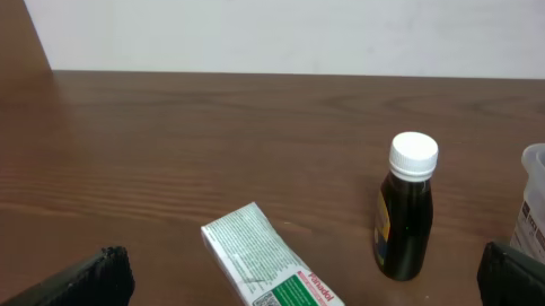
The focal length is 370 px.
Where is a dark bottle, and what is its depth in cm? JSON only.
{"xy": [406, 206], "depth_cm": 24.2}
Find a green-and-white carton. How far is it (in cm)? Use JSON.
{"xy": [272, 285], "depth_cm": 24.0}
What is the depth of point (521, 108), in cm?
49.2
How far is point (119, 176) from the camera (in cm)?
39.7
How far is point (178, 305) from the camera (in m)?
0.265
